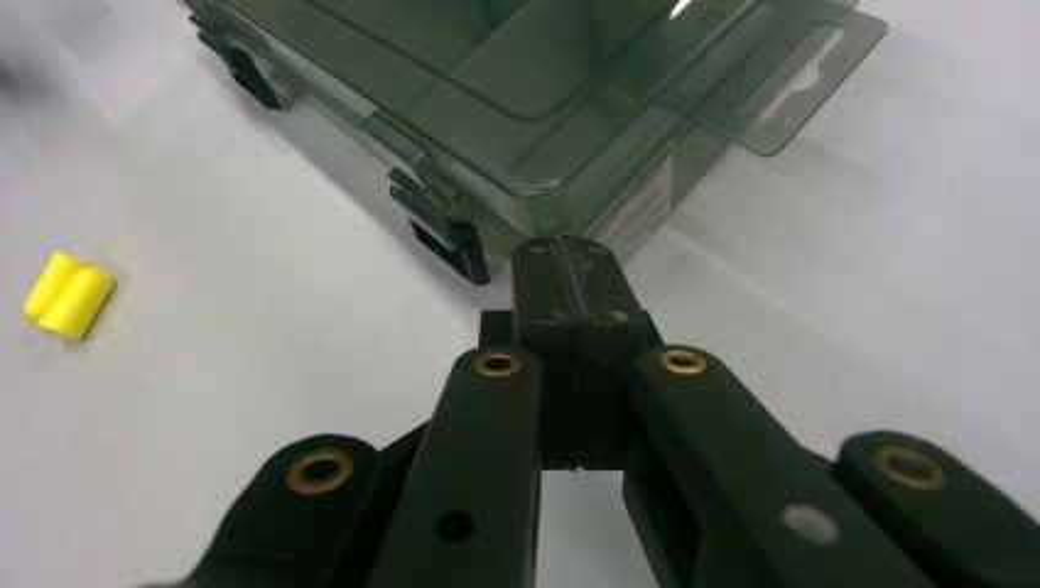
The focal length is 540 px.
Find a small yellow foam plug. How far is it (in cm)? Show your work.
Location: (74, 285)
Endpoints: (49, 329), (85, 265)
Apparent span = sqrt((85 - 49)^2 + (329 - 265)^2) = 73 px
Actual span: about 2.3 cm
Distance = focal length * actual span / apparent span = 540 * 2.3 / 73 = 17.0 cm
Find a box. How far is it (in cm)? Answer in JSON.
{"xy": [634, 106], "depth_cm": 10.5}
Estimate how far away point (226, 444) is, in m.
0.147
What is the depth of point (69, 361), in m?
0.175
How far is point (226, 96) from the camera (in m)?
0.213
